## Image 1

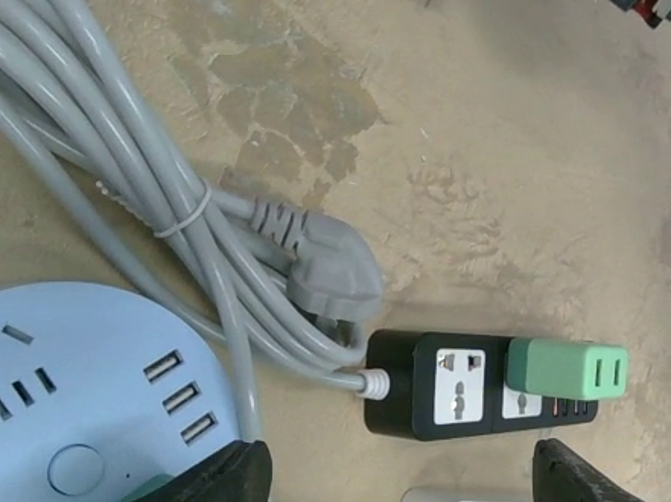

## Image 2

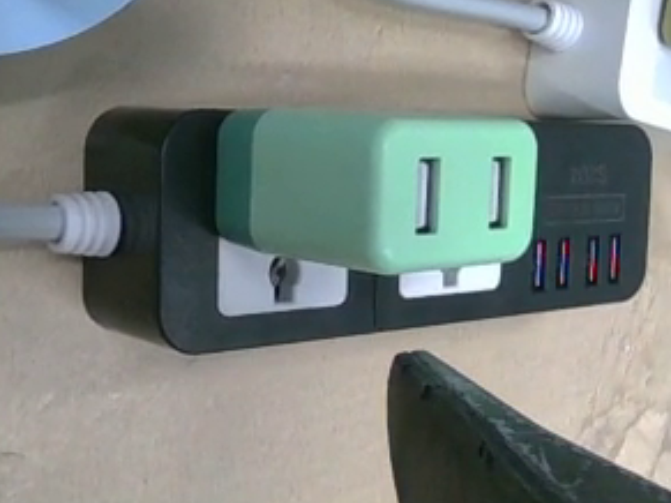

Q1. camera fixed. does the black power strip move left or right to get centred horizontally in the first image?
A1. left

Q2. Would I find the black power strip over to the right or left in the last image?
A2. left

